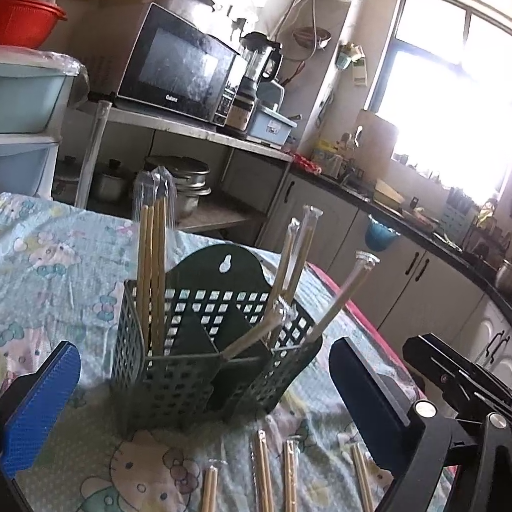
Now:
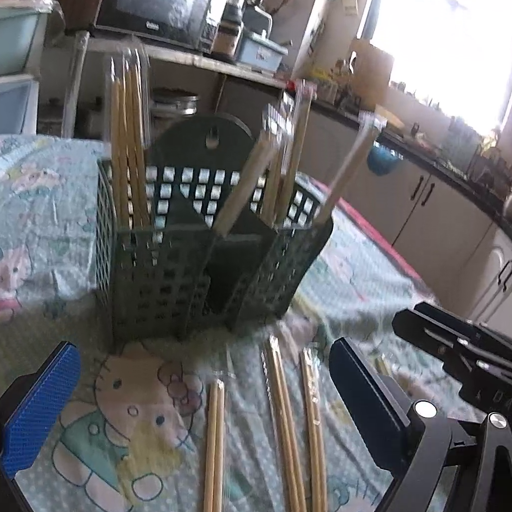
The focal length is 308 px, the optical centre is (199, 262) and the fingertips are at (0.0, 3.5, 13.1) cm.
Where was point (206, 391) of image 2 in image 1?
[202, 475]
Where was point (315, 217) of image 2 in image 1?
[308, 334]
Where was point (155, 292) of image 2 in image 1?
[167, 398]
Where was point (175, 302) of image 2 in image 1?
[182, 403]
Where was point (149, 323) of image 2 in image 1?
[158, 418]
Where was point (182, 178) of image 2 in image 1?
[195, 298]
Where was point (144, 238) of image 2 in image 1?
[165, 362]
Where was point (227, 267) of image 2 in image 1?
[227, 375]
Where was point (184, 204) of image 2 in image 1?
[195, 320]
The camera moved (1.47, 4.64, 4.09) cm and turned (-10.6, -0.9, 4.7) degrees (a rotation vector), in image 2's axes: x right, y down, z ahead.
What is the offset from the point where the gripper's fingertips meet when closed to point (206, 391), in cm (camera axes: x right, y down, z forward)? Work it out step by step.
Match in image 1: (202, 475)
Lens distortion: too large to triangulate
Estimated depth ~ 21.1 cm
Right of the camera ~ 0.5 cm
Down from the camera ~ 9.4 cm
From the fingertips = (right, down, depth) - fingertips = (0.5, 9.4, 21.1) - (0.0, 3.5, 13.1) = (0.5, 5.9, 8.0) cm
If I closed now, would that point be between the fingertips? no
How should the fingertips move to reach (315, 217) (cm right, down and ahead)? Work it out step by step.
Match in image 1: (308, 334)
Lens distortion: too large to triangulate
Estimated depth ~ 23.3 cm
Right of the camera ~ 9.3 cm
Down from the camera ~ -3.7 cm
From the fingertips = (right, down, depth) - fingertips = (9.3, -3.7, 23.3) - (0.0, 3.5, 13.1) = (9.3, -7.2, 10.2) cm
If I closed now, would that point be between the fingertips? no
